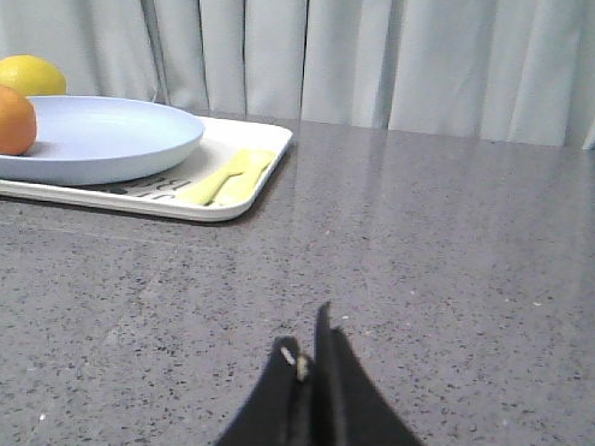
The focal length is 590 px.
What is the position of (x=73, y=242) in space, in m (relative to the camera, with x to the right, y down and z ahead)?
(-0.142, 0.012, 0.379)

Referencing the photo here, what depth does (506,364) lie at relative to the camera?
0.29m

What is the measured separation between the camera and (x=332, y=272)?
0.37 metres

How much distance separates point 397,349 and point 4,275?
220mm

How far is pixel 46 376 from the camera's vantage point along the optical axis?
0.845 ft

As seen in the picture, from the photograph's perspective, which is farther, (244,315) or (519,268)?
(519,268)

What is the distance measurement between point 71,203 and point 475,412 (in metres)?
0.31

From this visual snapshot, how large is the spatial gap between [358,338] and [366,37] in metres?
0.51

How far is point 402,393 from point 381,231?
0.18m

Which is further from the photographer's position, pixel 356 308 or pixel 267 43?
pixel 267 43

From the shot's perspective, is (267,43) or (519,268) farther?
(267,43)

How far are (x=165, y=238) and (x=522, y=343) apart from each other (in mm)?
227

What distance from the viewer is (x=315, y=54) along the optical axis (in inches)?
28.58

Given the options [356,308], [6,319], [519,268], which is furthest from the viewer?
[519,268]

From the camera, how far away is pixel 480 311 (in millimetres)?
335

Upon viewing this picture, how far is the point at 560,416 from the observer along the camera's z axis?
0.845ft

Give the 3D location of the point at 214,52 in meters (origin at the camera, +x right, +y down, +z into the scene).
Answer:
(-0.105, -0.215, 0.747)

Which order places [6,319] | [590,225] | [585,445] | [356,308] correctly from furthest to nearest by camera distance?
[590,225]
[356,308]
[6,319]
[585,445]

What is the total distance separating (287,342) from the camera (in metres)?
0.11

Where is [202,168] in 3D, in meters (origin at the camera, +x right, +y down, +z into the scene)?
(-0.084, -0.048, 0.525)

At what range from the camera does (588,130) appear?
28.00 inches

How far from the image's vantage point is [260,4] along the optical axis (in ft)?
2.34

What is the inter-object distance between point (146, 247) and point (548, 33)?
52.2cm
